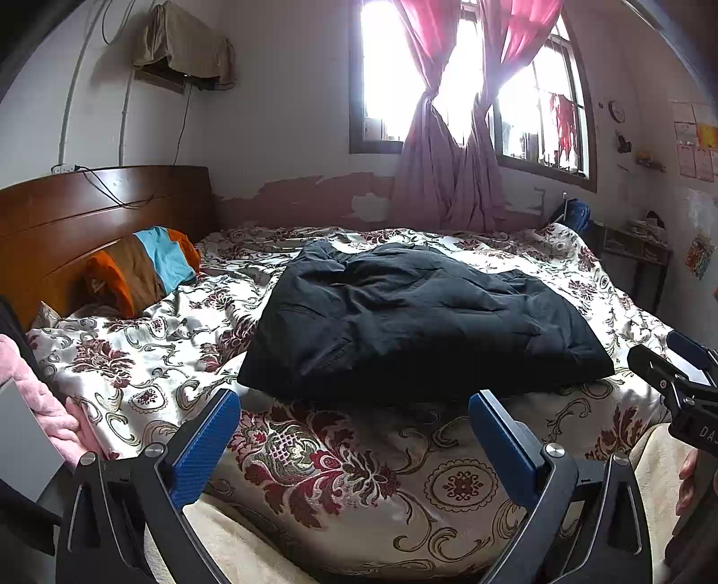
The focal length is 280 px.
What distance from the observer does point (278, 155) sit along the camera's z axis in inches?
53.14

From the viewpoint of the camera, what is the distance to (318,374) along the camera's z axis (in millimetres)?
294

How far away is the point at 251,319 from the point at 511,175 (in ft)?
5.370

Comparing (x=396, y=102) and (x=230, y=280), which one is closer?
(x=230, y=280)

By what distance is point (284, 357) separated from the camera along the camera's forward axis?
30.8cm

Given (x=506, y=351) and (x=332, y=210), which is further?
(x=332, y=210)

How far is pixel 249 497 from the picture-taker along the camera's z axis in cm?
21.3

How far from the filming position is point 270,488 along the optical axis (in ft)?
0.712

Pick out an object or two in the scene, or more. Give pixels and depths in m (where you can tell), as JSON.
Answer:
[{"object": "wooden headboard", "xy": [89, 206]}, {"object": "pink fleece cloth", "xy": [41, 395]}, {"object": "black padded jacket", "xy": [417, 319], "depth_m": 0.321}, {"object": "floral bedspread", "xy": [147, 360], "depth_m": 0.432}]

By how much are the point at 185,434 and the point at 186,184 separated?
1.503m

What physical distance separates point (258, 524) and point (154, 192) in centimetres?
127.0

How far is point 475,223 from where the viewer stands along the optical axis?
139.8cm

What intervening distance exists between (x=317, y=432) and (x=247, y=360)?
0.394 ft

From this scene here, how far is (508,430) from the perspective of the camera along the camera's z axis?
0.076 metres

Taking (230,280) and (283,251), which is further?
(283,251)

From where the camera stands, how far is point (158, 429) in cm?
28.2

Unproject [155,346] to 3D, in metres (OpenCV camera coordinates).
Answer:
(-0.437, 0.071, 0.493)

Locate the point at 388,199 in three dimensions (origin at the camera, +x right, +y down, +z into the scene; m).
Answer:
(0.191, -0.636, 1.450)
